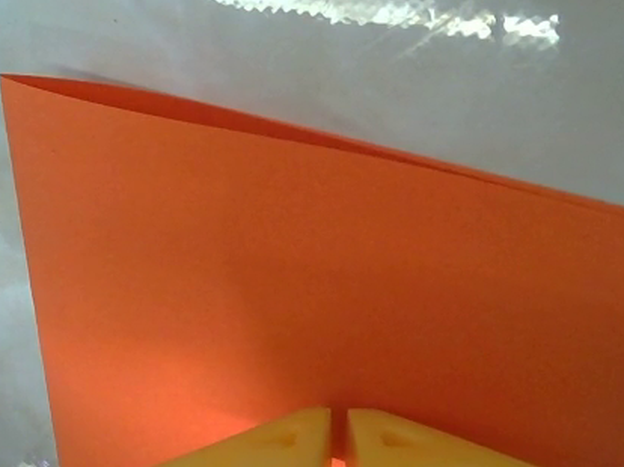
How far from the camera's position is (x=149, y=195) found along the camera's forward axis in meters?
0.092

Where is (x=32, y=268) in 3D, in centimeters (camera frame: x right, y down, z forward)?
(-5.2, 0.6, 11.2)

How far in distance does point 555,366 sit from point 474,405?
1.3 cm

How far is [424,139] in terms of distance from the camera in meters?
0.071

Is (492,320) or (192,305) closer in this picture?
(492,320)

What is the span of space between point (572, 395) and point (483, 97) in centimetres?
3.9

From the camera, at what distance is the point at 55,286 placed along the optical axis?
111 millimetres

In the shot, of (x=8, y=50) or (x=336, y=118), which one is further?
(x=8, y=50)

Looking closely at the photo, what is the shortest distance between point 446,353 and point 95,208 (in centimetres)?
6.0

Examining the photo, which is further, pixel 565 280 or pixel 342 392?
pixel 342 392

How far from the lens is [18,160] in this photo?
102mm

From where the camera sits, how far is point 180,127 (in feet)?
0.279

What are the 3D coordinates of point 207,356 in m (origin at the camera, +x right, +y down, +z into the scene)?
(-0.017, 0.020, 0.101)

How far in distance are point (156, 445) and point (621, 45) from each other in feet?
0.340

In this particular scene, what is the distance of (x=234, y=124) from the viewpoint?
0.081 metres

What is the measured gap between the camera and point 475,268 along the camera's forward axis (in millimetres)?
74

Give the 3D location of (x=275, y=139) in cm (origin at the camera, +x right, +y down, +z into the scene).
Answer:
(-0.5, -1.3, 7.9)

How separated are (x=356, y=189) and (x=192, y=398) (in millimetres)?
53

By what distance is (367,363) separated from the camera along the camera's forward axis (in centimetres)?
8.6

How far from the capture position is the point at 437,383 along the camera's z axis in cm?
8.2
